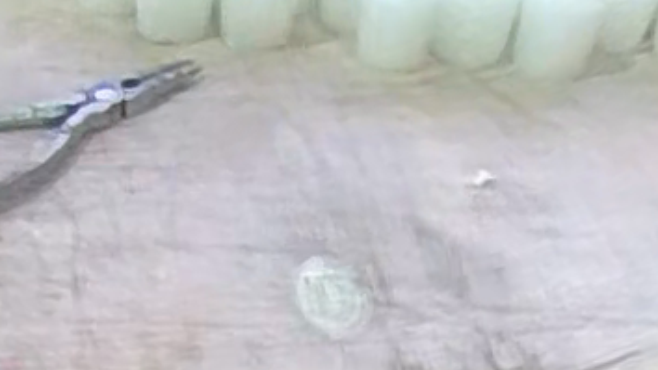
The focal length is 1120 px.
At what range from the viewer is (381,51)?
0.537 meters

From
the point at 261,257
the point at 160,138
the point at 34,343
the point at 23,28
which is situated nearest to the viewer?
the point at 34,343

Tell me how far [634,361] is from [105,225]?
19.1cm

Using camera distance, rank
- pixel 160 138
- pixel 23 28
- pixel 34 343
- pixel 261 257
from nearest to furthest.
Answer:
pixel 34 343, pixel 261 257, pixel 160 138, pixel 23 28

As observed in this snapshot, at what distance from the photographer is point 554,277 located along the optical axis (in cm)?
42.1

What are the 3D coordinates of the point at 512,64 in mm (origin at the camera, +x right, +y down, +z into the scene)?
(87, -58, 544)

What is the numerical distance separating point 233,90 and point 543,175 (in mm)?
138

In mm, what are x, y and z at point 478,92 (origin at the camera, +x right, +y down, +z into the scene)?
(69, -43, 523)

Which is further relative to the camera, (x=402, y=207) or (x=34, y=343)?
(x=402, y=207)

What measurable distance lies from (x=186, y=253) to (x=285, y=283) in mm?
37

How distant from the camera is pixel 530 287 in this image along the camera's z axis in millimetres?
416

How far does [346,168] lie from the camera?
458mm

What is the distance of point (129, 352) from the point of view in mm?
363

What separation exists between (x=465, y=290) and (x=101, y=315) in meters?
0.131

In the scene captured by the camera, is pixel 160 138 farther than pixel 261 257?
Yes

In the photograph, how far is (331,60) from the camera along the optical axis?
0.533 m

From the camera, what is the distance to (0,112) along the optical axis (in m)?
0.453

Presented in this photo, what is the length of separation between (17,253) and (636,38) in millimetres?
335

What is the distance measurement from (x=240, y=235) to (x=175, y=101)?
0.091m

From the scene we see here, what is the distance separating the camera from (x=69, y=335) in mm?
363

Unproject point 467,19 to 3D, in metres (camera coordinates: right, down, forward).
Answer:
(0.066, -0.079, 0.543)

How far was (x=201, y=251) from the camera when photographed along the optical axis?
40.5 cm
